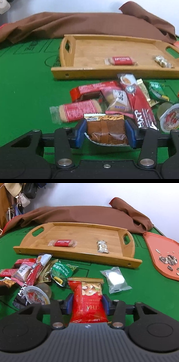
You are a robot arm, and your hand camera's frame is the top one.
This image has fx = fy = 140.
Has the brown almond snack packet seen at x=106, y=129 got more than 6 centimetres of space between it and the camera? Yes or no?
yes
If I'm looking through this camera, how far away is the green table seen at x=4, y=91? Round it.
25 centimetres
nearer the camera? the spot at pixel x=14, y=72 or the spot at pixel x=141, y=20
the spot at pixel x=14, y=72
depth from camera for the spot at pixel x=97, y=69
Round it.
27 centimetres
Camera-to-spot at pixel x=84, y=152 range? Round it.
16 centimetres
Which has the larger distance to the camera, the spot at pixel x=20, y=123 or the spot at pixel x=115, y=138?
the spot at pixel x=20, y=123
How far away does the spot at pixel x=94, y=40 sit from the point where this was shot? Round it.
47 centimetres
how far between the brown almond snack packet seen at x=106, y=129 and the green table seen at x=4, y=91
Round it.
23 centimetres
